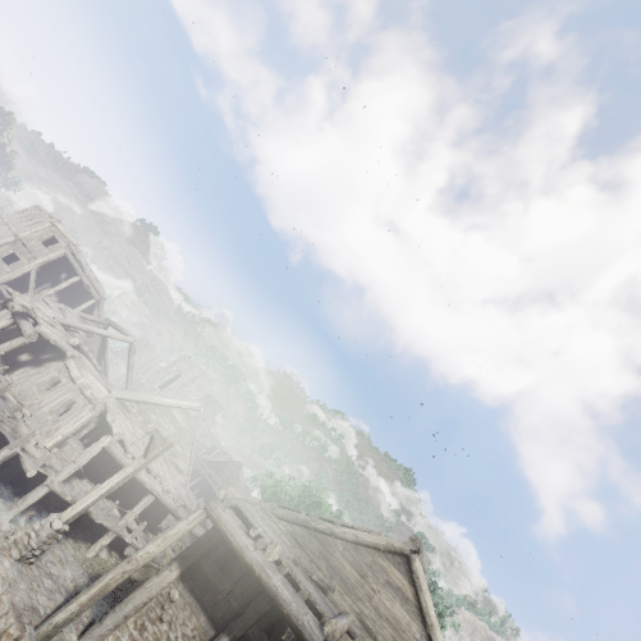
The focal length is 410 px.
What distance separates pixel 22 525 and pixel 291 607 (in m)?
12.7

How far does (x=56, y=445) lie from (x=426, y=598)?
50.8 feet

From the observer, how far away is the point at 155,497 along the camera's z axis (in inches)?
779

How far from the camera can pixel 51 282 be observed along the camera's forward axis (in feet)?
112

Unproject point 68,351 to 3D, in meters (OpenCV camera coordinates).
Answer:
(-12.71, 1.66, 20.82)

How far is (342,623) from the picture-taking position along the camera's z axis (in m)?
9.47

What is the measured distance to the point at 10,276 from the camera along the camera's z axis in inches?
1196

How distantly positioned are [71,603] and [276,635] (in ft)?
26.1

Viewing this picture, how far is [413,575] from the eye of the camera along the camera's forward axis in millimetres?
11461

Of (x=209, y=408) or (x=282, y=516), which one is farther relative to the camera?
(x=209, y=408)

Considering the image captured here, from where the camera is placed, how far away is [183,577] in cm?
1206

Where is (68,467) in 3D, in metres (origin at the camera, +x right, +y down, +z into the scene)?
(-9.83, 5.82, 15.88)

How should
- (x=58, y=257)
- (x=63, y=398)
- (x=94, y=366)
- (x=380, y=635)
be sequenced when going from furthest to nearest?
(x=58, y=257) → (x=94, y=366) → (x=63, y=398) → (x=380, y=635)

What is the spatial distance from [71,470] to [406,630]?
13.4 m

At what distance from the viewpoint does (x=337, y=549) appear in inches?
486

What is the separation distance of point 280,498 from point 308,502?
2.48m

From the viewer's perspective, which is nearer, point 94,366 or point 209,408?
point 94,366

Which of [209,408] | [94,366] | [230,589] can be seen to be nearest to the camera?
[230,589]

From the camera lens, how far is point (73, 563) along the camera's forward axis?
653 inches

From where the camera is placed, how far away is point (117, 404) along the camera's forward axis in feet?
61.8

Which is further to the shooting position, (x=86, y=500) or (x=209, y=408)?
(x=209, y=408)

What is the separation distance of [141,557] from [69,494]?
286 inches

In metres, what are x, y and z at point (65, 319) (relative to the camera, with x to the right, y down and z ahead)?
(-15.48, 0.06, 25.20)
